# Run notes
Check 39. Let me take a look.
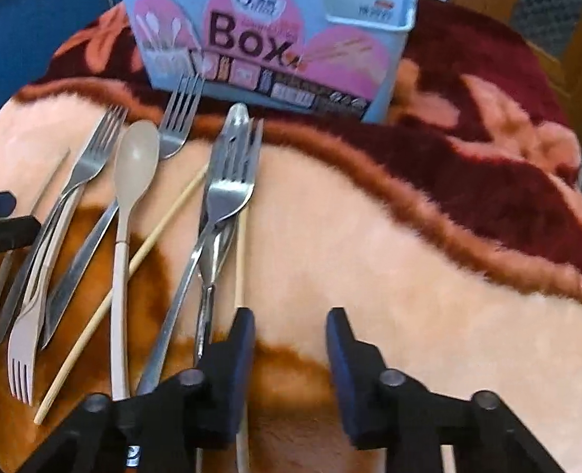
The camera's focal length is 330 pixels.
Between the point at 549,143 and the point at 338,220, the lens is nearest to the point at 338,220.
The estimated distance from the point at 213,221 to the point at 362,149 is 9 cm.
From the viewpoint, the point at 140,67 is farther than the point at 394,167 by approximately 8 cm.
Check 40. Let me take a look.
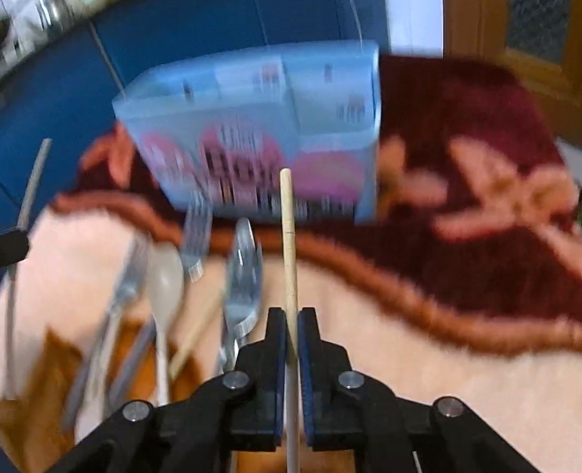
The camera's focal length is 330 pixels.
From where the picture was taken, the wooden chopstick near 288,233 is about 14 cm away.
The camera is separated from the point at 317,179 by 22 cm.
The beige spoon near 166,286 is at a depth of 22 cm.
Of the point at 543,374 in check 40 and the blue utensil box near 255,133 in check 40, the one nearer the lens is the point at 543,374 in check 40.
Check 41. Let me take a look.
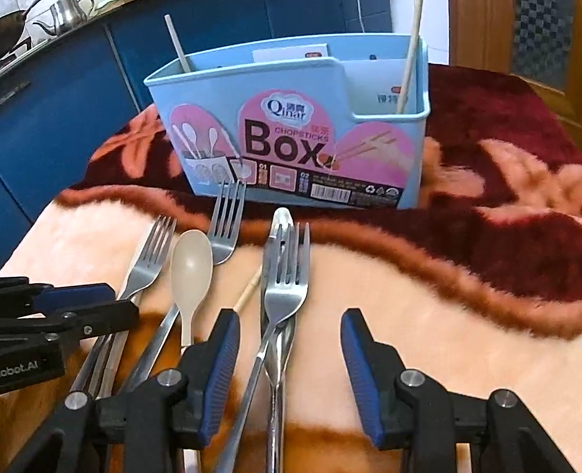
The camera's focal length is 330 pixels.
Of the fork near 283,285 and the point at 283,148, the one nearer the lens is the fork near 283,285.
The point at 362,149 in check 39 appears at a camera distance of 18 cm.
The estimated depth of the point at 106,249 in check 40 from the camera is 26 cm.
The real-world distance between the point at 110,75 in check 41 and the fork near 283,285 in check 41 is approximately 71 cm.
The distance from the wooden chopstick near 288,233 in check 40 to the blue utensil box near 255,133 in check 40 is 9 cm.
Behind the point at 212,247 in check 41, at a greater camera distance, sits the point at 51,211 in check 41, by 9 cm.
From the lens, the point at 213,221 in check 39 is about 15 cm away.
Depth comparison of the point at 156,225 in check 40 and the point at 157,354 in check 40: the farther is the point at 156,225 in check 40.
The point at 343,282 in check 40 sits 20 cm from the camera.
